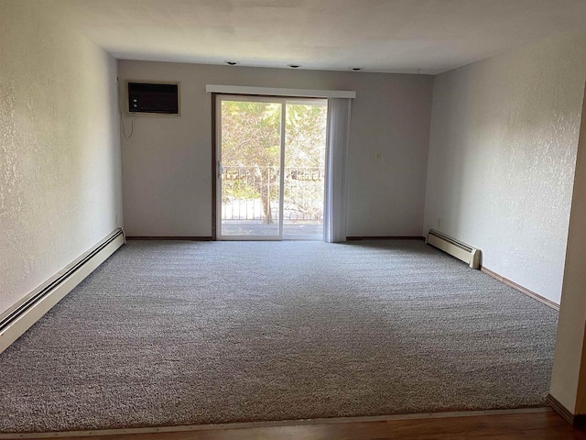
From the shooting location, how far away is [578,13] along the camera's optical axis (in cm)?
307

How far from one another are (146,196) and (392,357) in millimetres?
4067

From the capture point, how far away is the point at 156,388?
7.66 feet

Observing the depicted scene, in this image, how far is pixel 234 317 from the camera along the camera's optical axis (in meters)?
3.30

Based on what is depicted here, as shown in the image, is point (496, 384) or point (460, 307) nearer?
point (496, 384)

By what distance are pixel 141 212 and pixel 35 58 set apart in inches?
111

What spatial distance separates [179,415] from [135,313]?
56.0 inches

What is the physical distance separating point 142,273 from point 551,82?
404cm

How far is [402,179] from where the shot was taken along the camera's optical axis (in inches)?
241

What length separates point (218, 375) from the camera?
2.48 meters

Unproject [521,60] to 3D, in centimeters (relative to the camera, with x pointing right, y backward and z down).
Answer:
(210, -410, -147)

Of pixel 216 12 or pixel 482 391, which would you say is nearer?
pixel 482 391

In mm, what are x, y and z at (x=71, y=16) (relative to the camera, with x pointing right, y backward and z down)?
(-1745, -3518, -1608)

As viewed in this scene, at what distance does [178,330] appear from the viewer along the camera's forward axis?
306 cm

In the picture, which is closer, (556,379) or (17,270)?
(556,379)

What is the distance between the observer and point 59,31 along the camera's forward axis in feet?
11.8

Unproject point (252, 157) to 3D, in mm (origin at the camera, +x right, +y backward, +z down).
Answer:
(-538, -5879, -827)

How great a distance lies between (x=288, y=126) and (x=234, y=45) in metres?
1.66

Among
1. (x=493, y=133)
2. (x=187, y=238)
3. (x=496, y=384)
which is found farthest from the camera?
(x=187, y=238)

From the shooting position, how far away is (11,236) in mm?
2834

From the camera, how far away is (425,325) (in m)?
3.23

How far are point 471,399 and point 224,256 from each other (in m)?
3.32

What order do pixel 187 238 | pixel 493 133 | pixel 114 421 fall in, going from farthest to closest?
pixel 187 238 → pixel 493 133 → pixel 114 421
